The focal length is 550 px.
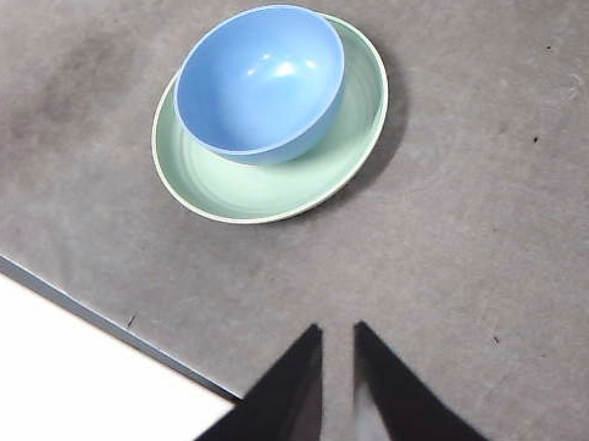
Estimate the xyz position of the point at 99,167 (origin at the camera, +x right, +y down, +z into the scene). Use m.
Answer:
(-0.173, -0.048, 0.507)

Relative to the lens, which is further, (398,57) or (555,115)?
(398,57)

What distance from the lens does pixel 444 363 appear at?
34.7cm

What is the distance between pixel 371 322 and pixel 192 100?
221mm

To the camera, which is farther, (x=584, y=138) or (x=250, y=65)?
(x=250, y=65)

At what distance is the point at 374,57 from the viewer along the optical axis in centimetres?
42.0

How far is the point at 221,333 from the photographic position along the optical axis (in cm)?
40.5

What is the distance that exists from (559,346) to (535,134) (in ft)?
0.496

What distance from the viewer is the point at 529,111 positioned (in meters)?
0.394

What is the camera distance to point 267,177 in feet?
1.444

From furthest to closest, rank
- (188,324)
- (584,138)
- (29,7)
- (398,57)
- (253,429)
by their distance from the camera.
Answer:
(29,7) > (398,57) > (188,324) > (584,138) > (253,429)

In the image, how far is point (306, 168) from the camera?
429mm

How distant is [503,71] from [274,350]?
10.67 inches

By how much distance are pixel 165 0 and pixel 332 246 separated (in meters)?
0.335

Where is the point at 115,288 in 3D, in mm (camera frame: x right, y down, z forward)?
(-141, 53, 449)

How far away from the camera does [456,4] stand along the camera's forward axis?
1.483 ft

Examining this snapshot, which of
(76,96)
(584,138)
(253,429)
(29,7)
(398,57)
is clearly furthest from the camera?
(29,7)

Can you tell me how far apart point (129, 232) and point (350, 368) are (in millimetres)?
220

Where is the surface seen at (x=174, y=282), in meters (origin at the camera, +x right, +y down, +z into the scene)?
(-0.092, 0.048, 0.434)

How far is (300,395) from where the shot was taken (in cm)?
9.0

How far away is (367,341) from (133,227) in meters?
0.388

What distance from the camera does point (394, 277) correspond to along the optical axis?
0.379 metres

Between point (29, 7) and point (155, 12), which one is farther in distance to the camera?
point (29, 7)
